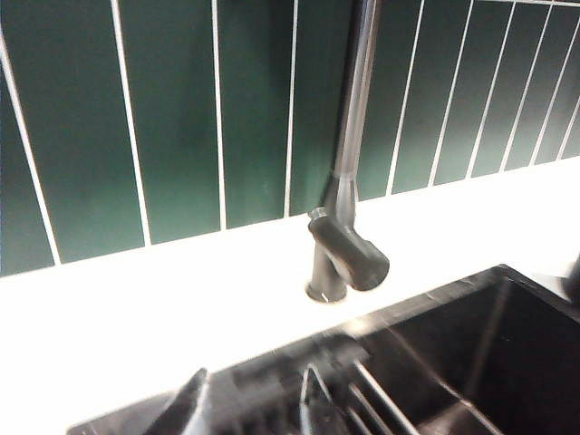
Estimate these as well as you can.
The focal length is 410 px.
A string stretched from point (415, 398) to point (251, 46) would measure 17.2 inches.
Point (251, 46) is at a depth of 14.6 inches.
The camera sees point (284, 285) at a depth of 18.3 inches.
